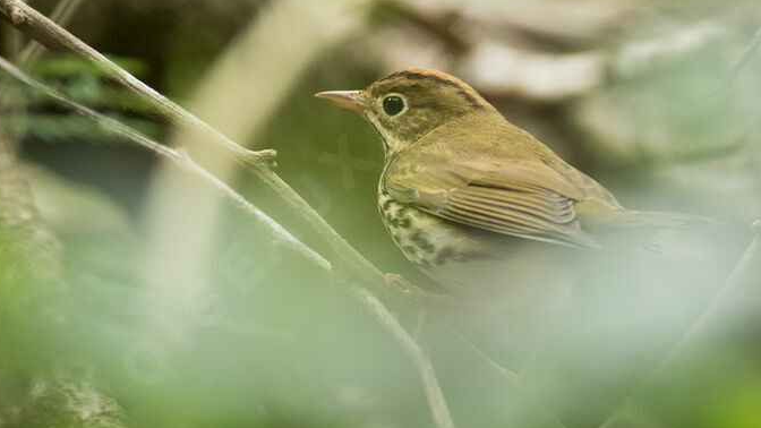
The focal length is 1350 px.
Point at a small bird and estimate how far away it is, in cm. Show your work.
Pixel: (479, 181)
Opposite edges: (319, 96), (710, 222)
Apparent span = √((710 − 319)² + (222 − 96)²) = 411 px
Actual span ≈ 13.0 cm
Depth = focal length × actual span / apparent span = 1350 × 13.0 / 411 = 42.7 cm
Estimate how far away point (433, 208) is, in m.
0.429
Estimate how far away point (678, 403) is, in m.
0.408
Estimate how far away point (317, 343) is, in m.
0.405
